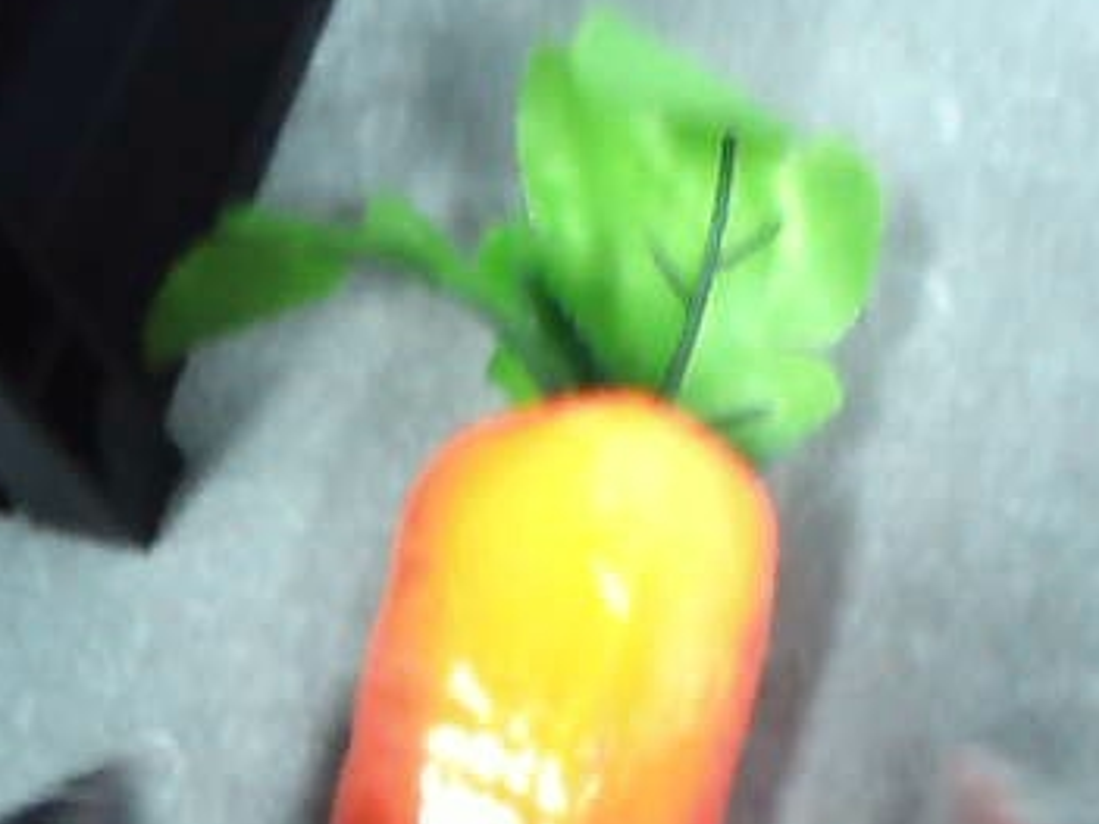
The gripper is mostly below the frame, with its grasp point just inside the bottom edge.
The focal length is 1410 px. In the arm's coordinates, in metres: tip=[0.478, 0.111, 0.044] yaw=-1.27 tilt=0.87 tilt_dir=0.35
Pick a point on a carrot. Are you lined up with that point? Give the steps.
Carrot: at (530, 809)
Going straight down, the gripper lands at: (552, 791)
Offset right in the image ~ -0.001 m
Offset up in the image ~ -0.005 m
Image right, in the arm's axes = (cos(yaw), sin(yaw)) = (cos(-1.27), sin(-1.27)) = (0.296, -0.955)
Image up, in the arm's axes = (-sin(yaw), cos(yaw)) = (0.955, 0.296)
Move = offset right * image right + offset up * image up = -0.001 * (0.296, -0.955) + (-0.005) * (0.955, 0.296) = (-0.005, -0.001) m
Goal = tip + move = (0.478, 0.111) + (-0.005, -0.001) = (0.473, 0.110) m
Length of the move = sqrt((-0.005)**2 + (-0.001)**2) = 0.005 m
Lined up (within 0.02 m)? 0.005 < 0.02, so yes
